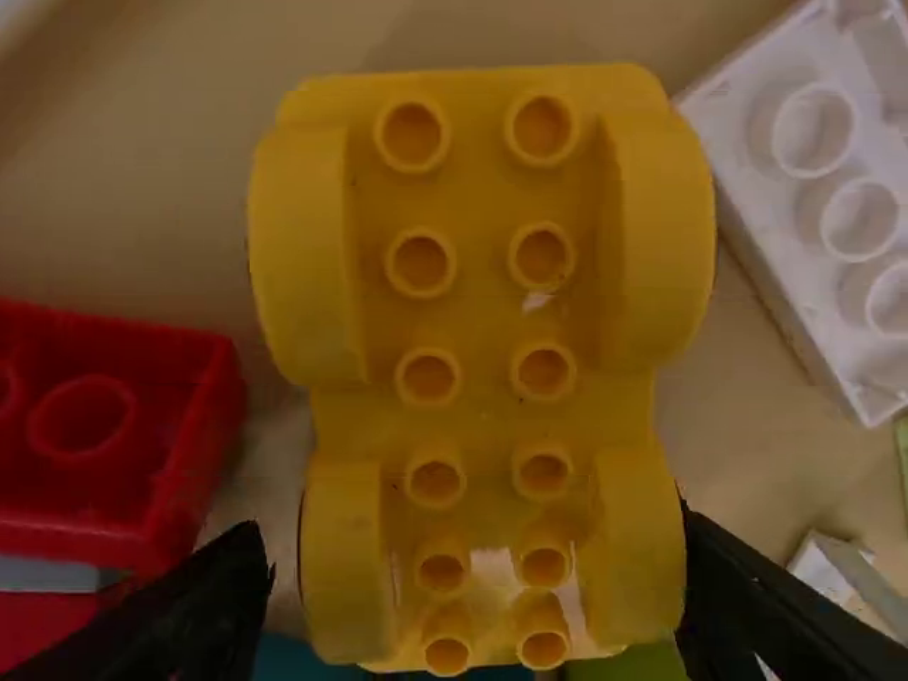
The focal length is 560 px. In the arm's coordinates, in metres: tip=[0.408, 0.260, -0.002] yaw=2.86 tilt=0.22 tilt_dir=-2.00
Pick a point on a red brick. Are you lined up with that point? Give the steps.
Red brick: at (100, 427)
Spot straight below the gripper: (469, 547)
Gap right in the image ≈ -0.055 m
Gap up in the image ≈ 0.025 m
Image right, in the arm's axes = (cos(yaw), sin(yaw)) = (cos(2.86), sin(2.86)) = (-0.961, 0.278)
Image up, in the arm's axes = (-sin(yaw), cos(yaw)) = (-0.278, -0.961)
Move = gap right * image right + gap up * image up = -0.055 * (-0.961, 0.278) + 0.025 * (-0.278, -0.961) = (0.046, -0.039) m
Target = tip + move = (0.408, 0.260) + (0.046, -0.039) = (0.454, 0.221) m
Length of the move = sqrt(0.046^2 + (-0.039)^2) = 0.060 m
Lined up (within 0.02 m)? 0.060 >= 0.02, so no
